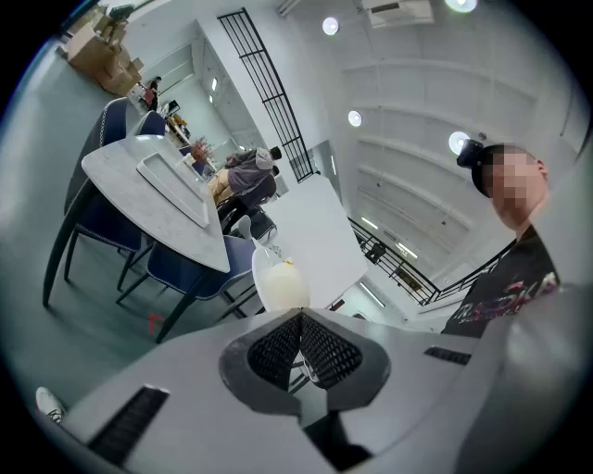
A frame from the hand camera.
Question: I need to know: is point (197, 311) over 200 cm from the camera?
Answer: no

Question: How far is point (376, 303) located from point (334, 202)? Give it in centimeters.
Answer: 320 cm

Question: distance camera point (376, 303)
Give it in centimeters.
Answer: 357 cm

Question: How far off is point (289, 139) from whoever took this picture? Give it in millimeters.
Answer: 3994 mm

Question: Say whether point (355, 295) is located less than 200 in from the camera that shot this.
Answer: yes

